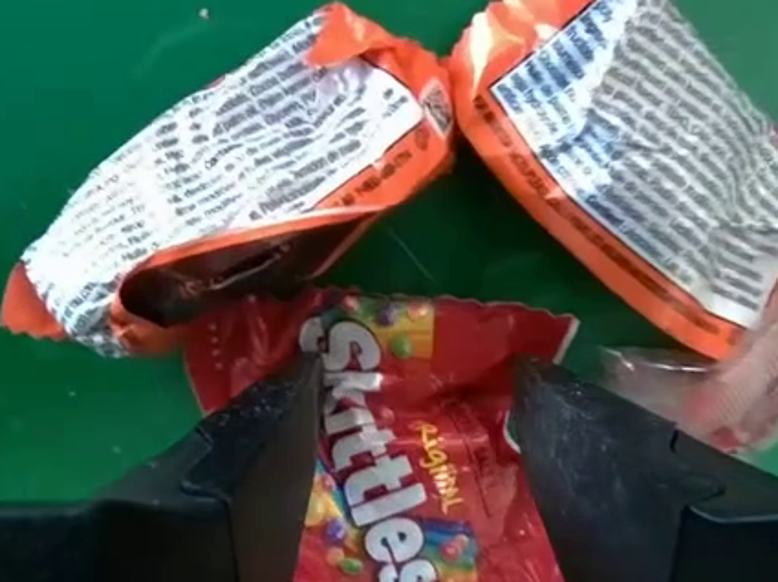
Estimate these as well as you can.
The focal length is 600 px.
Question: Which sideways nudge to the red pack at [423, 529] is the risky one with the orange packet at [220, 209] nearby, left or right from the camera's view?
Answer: left

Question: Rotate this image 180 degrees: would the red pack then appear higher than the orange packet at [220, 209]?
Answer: yes

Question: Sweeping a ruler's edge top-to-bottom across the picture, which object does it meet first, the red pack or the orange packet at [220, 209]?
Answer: the orange packet

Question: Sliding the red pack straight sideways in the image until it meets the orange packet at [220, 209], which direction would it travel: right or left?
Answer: left

